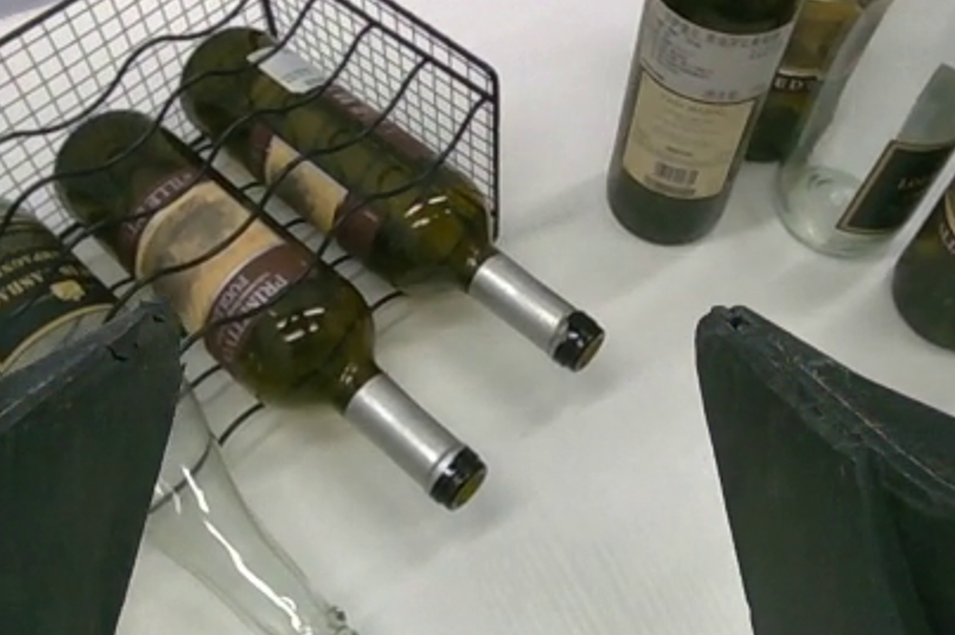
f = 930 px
**Would the fingertips overshoot the level of the wine bottle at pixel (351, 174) were the gripper moved 50 cm forward along its axis?
A: Yes
B: No**
A: Yes

**are my fingertips right of the wine bottle?
A: No
B: Yes**
B: Yes

